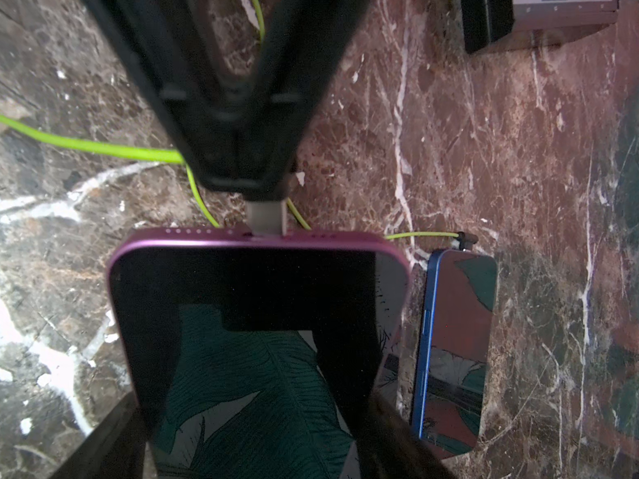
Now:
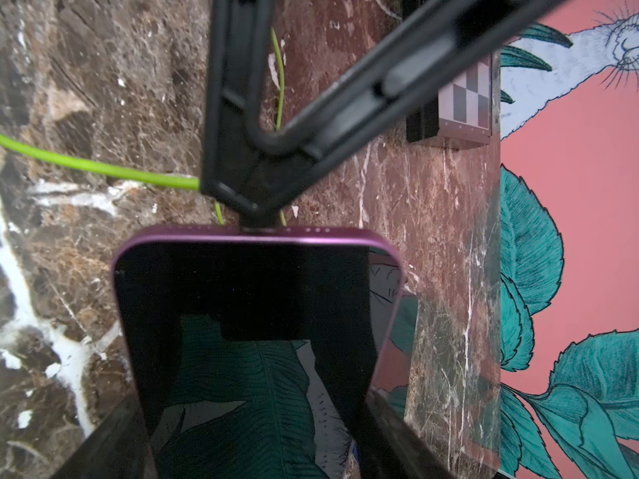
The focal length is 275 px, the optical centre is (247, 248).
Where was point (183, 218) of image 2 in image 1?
[157, 211]
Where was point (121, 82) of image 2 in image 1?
[61, 74]
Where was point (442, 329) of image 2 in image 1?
[542, 295]
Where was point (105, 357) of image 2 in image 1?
[95, 364]
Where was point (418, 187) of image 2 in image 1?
[489, 113]
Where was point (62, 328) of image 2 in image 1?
[46, 340]
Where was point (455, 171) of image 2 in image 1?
[555, 77]
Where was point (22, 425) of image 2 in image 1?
[25, 431]
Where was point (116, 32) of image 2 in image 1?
[46, 17]
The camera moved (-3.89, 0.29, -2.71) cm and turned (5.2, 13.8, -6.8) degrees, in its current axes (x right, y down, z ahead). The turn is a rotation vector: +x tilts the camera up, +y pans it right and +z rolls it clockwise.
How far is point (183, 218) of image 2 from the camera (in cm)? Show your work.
Same point in image 1: (157, 211)
Lens distortion: small
Without the rotation = (157, 211) rotated by (-5.2, -13.8, 6.8) degrees = (82, 218)
Disparity in x = 82 − 183 = -101 px
Pixels from centre = 82 − 247 = -165 px
Depth = (focal length × move right − pixels from centre × move ahead) ÷ disparity = (275 × (-3.89) − (-165) × (-2.71)) ÷ (-101) = (-1069.75 − 447.15) ÷ (-101) = -1516.9 ÷ (-101) = 15.0 cm
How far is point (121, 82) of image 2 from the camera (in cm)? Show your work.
Same point in image 1: (61, 74)
Lens distortion: small, but non-square pixels can throw off triangulation
Depth ≈ 13.0 cm
